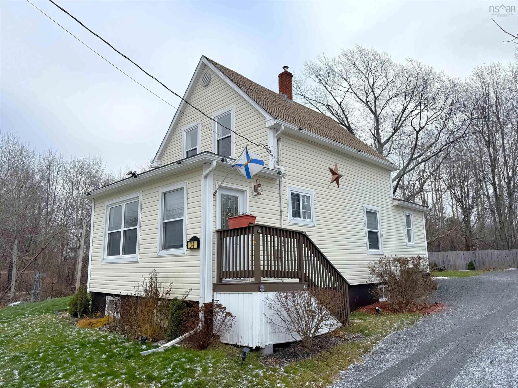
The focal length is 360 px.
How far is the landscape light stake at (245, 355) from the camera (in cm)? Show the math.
Edges: (250, 347), (241, 363)
True size ≈ 28.6 cm
Size in pixels = √((250 - 241)² + (363 - 347)²) = 18 px
Depth = focal length · true size / size in pixels = 360 · 28.6 / 18 = 572.0 cm
